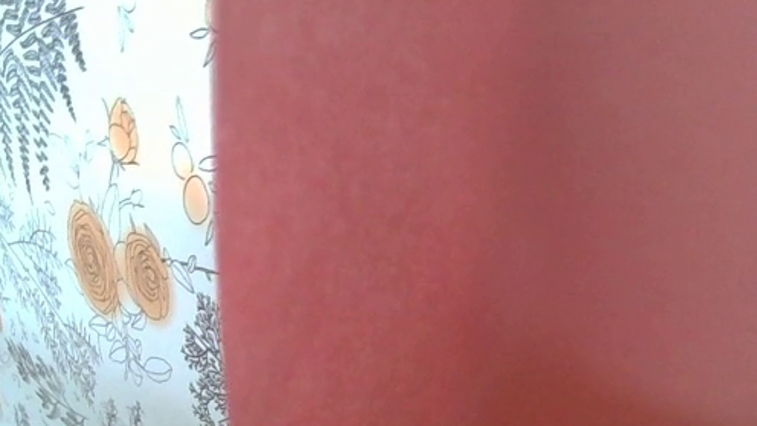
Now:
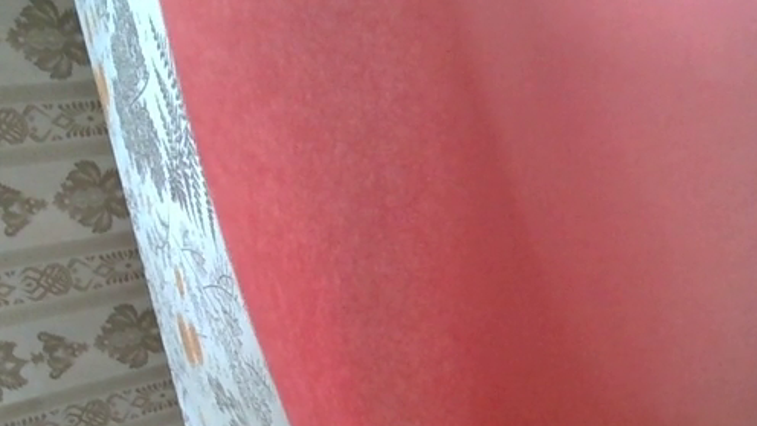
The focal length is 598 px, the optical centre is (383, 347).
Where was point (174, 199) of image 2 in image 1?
out of view
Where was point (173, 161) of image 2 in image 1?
out of view
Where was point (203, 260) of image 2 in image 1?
[11, 213]
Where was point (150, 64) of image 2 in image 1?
out of view
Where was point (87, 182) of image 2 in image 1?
out of view
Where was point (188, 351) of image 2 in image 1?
out of view
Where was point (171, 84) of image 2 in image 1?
out of view
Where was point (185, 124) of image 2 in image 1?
out of view
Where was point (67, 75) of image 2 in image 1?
out of view
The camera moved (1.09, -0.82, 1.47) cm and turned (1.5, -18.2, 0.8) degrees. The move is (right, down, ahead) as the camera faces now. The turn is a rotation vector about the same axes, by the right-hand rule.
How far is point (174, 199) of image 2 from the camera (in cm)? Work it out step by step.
Match in image 1: out of view, so can't triangulate
Estimated depth ~ 30.6 cm
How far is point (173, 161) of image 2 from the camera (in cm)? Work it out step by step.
Match in image 1: out of view, so can't triangulate
Estimated depth ~ 28.4 cm
